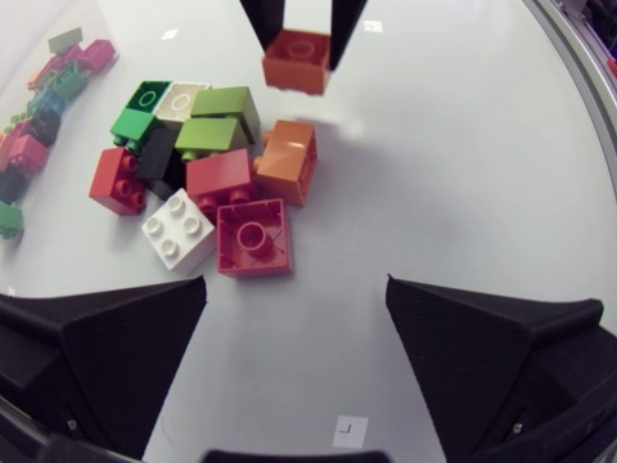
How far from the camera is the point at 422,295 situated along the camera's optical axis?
8.4 centimetres

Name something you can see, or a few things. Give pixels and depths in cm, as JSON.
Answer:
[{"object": "orange brick", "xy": [287, 162], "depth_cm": 12.7}, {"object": "red square brick", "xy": [252, 237], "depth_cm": 13.6}, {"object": "black brick", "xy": [158, 147], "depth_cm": 13.5}, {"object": "dark green brick", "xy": [148, 106], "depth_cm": 16.0}, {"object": "white four-stud brick", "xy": [180, 230], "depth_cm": 13.4}]

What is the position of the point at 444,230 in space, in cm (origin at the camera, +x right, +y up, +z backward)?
(7.3, -0.1, -14.5)

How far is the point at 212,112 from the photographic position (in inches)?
5.46

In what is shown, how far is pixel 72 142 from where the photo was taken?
0.613 ft

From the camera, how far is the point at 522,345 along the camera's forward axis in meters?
0.041

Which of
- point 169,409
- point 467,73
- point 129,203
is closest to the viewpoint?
point 169,409

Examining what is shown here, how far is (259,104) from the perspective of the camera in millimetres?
177

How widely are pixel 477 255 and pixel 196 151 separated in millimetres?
158

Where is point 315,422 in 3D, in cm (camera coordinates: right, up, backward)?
(0.5, -9.4, -12.2)

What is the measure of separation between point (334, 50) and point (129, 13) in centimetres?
35.0

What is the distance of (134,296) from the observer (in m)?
0.061

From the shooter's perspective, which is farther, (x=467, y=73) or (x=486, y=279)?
(x=467, y=73)

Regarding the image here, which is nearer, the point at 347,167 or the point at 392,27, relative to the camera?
the point at 347,167

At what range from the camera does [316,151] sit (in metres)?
0.153

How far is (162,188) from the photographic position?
0.459ft

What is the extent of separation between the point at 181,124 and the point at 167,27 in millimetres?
180

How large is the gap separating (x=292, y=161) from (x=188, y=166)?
5.1 cm
